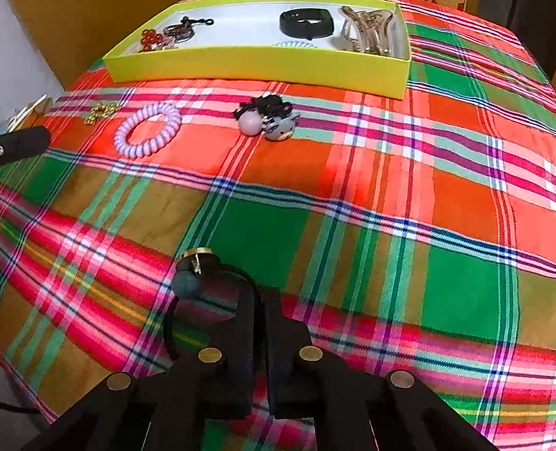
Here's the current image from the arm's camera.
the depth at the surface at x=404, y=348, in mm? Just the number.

111

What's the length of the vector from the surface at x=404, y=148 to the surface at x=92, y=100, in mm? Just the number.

290

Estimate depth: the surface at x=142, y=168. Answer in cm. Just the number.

17.8

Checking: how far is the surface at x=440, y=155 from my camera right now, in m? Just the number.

0.160

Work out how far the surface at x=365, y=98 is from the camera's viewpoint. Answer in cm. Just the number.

19.2

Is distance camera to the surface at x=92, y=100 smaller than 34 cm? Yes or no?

Yes

